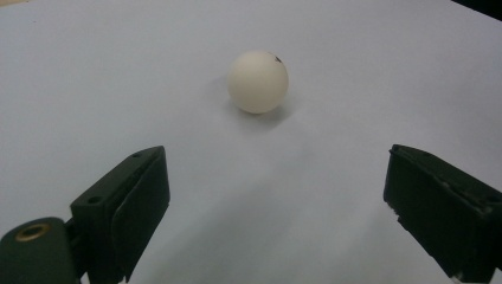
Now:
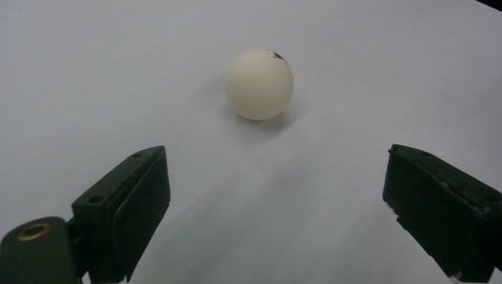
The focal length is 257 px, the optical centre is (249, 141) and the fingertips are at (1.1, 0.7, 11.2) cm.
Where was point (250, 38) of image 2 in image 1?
[249, 42]
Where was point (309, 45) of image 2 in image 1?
[304, 45]
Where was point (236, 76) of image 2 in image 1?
[237, 75]
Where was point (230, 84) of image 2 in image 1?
[233, 84]
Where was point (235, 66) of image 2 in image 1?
[237, 68]
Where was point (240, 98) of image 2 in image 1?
[242, 95]
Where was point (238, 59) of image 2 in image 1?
[240, 61]
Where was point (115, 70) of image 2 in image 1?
[121, 74]
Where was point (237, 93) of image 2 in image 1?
[238, 91]
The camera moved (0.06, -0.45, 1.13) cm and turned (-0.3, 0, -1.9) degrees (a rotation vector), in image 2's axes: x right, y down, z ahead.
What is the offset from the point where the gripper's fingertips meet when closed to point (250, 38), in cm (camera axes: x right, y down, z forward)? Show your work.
Same point in image 1: (249, 42)
Lens distortion: small
Without the rotation = (249, 42) rotated by (0.3, 0, 1.9) degrees = (252, 41)
Disparity in y = 41 − 38 = 3 px, too small to triangulate
Depth by eye ≈ 20.5 cm
Right of the camera = (x − centre x) × depth / focal length = (250 − 249) × 20.5 / 257 = 0.1 cm
Down from the camera = (y − centre y) × depth / focal length = (38 − 141) × 20.5 / 257 = -8.2 cm
Offset = (right, down, depth) − fingertips = (0.1, -8.2, 20.5) − (1.1, 0.7, 11.2) = (-1.0, -8.9, 9.3) cm
Is that point where the fingertips would close? no
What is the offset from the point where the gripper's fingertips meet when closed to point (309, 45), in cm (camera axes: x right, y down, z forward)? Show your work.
Same point in image 1: (304, 45)
Lens distortion: small
Without the rotation = (304, 45) rotated by (0.3, 0, 1.9) degrees = (307, 45)
Disparity in x = 307 − 309 = -2 px, too small to triangulate
Depth by eye ≈ 20.8 cm
Right of the camera = (x − centre x) × depth / focal length = (309 − 249) × 20.8 / 257 = 4.9 cm
Down from the camera = (y − centre y) × depth / focal length = (45 − 141) × 20.8 / 257 = -7.8 cm
Offset = (right, down, depth) − fingertips = (4.9, -7.8, 20.8) − (1.1, 0.7, 11.2) = (3.8, -8.5, 9.6) cm
Is that point where the fingertips would close? no
